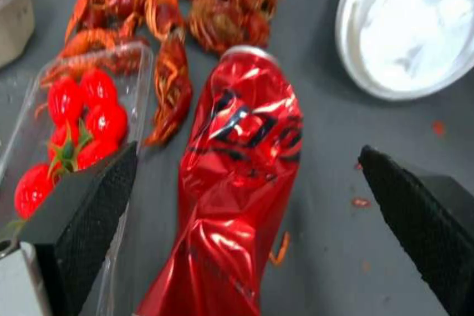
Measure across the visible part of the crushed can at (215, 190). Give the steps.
Physical span ~ 6.1 cm
Edges: (178, 179), (284, 211)
Apparent span = sqrt((284 - 178)**2 + (211 - 179)**2) = 111 px
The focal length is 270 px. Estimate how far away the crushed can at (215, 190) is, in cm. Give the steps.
Depth = focal length * physical span / apparent span = 270 * 6.1 / 111 = 14.8 cm
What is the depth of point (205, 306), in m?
0.111
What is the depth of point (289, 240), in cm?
16.7
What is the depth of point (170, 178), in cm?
19.9
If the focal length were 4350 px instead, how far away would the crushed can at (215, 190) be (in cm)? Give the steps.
Depth = focal length * physical span / apparent span = 4350 * 6.1 / 111 = 239.1 cm
